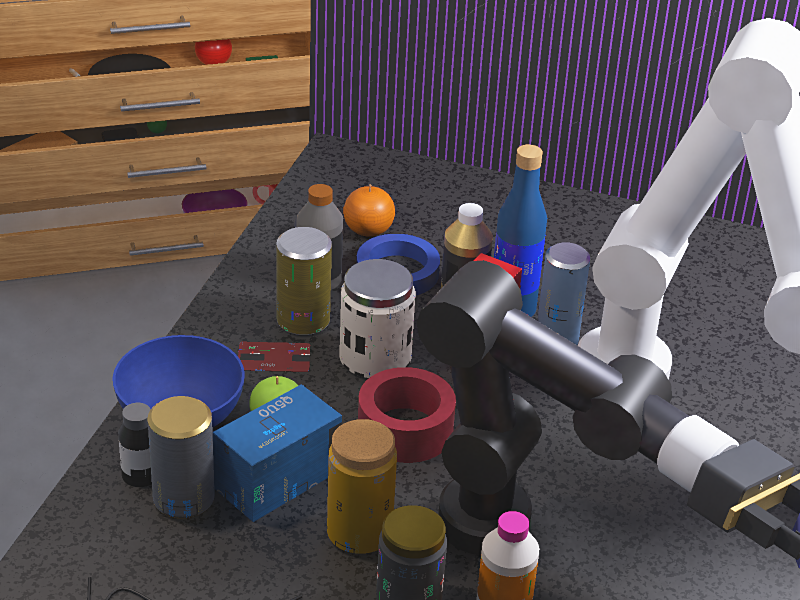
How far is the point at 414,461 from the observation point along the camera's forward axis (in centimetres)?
179.3

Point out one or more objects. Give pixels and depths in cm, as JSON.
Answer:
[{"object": "jar", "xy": [360, 484], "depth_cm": 161.1}]

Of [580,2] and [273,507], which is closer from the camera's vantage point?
[273,507]

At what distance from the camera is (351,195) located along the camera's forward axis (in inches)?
83.49

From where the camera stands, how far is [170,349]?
73.44 inches

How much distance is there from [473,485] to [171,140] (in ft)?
5.089

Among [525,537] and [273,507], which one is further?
[273,507]

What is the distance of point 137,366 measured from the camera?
184.7 cm

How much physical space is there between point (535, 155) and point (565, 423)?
316 millimetres

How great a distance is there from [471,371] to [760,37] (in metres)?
0.451

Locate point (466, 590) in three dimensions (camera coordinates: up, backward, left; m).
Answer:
(-0.298, -1.645, -0.068)

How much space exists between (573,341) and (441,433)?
0.253 m

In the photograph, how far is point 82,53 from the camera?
3.184m

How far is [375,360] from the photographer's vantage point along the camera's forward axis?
6.174ft

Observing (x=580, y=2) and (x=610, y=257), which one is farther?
(x=580, y=2)

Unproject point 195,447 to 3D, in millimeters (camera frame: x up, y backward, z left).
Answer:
(-152, -1649, 210)

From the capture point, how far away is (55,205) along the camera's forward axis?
3.195 m

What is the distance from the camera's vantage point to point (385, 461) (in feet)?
5.279
